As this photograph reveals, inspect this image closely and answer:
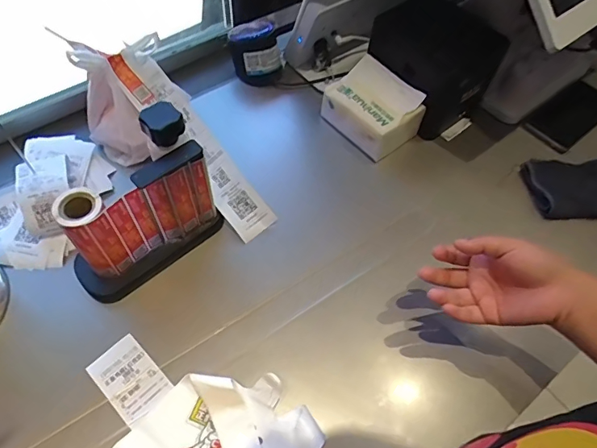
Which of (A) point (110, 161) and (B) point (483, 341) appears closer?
(B) point (483, 341)

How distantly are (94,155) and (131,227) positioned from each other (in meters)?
0.193

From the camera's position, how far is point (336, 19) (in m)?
0.705

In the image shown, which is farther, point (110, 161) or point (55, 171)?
point (110, 161)

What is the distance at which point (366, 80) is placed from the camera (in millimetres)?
663

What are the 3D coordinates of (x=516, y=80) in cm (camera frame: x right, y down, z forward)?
(31.0, -20.3, 64.0)

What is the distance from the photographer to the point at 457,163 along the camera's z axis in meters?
0.657

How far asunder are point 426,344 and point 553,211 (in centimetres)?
26.3

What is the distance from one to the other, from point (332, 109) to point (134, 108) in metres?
0.272

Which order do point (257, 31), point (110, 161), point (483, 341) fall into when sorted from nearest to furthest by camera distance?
point (483, 341) → point (110, 161) → point (257, 31)

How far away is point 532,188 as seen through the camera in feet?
1.991

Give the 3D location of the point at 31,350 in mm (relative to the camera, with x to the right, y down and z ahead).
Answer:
(-285, 134, 480)

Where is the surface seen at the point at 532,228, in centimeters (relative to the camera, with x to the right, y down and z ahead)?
(38.1, 0.7, 73.5)

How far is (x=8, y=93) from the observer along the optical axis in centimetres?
201.9

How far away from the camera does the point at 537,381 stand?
19.75 inches

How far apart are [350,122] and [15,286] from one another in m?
0.469

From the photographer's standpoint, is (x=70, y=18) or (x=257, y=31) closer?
(x=257, y=31)

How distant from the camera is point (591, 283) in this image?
0.392 m

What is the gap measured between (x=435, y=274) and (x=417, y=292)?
0.086 m

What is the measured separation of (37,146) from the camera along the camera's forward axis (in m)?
0.601

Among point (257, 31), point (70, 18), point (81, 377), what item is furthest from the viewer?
point (70, 18)

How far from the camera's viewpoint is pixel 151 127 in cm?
44.0

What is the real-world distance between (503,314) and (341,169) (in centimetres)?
33.3
